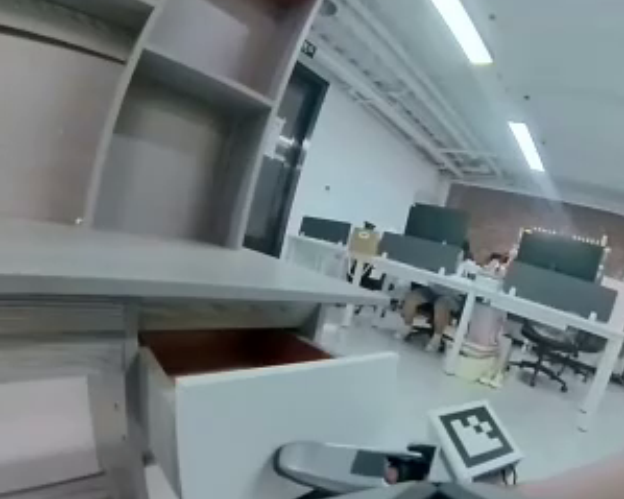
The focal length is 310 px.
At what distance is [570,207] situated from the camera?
3.56 meters

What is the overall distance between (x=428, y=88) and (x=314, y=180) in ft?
5.71

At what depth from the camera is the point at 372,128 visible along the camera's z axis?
4461 mm

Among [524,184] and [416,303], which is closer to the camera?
[416,303]

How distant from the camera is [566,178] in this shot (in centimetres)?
377.5

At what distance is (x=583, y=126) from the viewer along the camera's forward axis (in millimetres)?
2759

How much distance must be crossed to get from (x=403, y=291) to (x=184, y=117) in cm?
262.1

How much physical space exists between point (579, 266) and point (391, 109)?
122.87 inches

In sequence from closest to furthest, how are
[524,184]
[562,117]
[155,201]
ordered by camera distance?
[155,201] < [562,117] < [524,184]

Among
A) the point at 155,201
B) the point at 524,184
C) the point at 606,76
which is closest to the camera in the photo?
the point at 155,201

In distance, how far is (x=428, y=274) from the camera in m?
2.24

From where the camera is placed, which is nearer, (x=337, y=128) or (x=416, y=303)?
(x=416, y=303)

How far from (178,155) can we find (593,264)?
224.5 cm

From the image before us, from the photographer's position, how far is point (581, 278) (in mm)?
1584

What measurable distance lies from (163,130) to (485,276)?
6.757 ft

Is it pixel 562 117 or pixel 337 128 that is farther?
pixel 337 128

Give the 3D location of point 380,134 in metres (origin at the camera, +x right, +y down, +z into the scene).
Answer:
(0.895, -1.663, 4.537)

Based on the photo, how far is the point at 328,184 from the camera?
425.9 cm

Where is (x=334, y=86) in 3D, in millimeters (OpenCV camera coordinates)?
(190, -2058, 4059)

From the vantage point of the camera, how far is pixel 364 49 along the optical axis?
315.6 cm

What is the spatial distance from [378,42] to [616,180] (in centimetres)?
371.5

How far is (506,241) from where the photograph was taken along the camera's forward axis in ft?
13.43

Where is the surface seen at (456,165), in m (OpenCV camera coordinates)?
(2.079, -1.366, 4.555)
